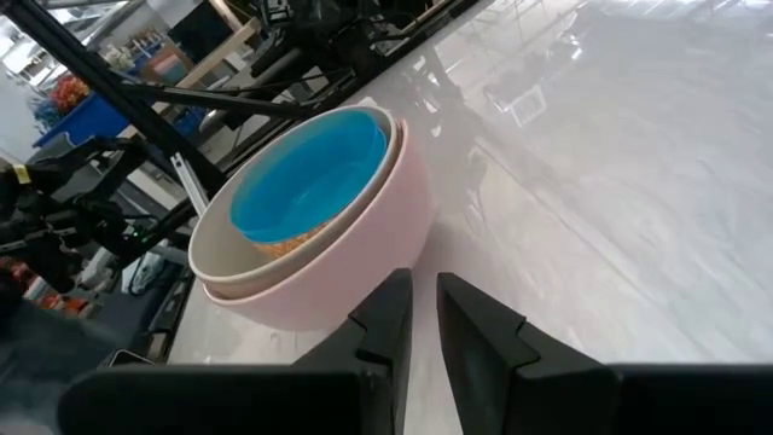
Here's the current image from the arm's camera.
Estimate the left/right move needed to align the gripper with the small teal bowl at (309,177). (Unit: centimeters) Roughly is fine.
left 8
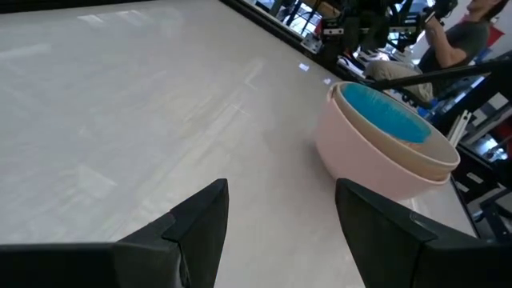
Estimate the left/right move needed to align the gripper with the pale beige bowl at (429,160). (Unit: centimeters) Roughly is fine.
right 16
